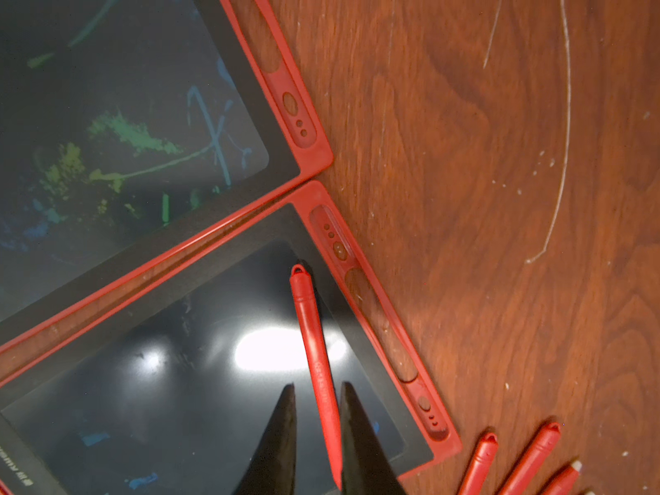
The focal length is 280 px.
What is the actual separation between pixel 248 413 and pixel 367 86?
152mm

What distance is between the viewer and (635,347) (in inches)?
5.46

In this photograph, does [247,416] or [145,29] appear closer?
[145,29]

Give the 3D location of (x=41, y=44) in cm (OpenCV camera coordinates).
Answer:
(-11.5, -7.5, 10.6)

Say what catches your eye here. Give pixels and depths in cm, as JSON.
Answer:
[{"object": "stylus", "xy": [315, 342], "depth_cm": 12.8}, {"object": "writing tablet", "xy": [110, 408], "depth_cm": 13.6}]

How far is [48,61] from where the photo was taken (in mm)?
107

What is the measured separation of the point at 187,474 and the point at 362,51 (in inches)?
8.16

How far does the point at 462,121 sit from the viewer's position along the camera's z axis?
117 mm

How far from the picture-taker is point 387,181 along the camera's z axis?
0.121 meters

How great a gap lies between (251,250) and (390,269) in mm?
63

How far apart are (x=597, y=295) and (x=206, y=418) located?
19.7cm

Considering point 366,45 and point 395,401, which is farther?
point 395,401

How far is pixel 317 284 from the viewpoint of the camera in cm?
12.7

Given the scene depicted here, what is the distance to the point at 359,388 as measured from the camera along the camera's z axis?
0.451 ft

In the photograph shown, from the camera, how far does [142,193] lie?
11.8 centimetres

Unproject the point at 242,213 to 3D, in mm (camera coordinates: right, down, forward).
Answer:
(-39, -14, 121)

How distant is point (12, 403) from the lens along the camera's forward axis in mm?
135
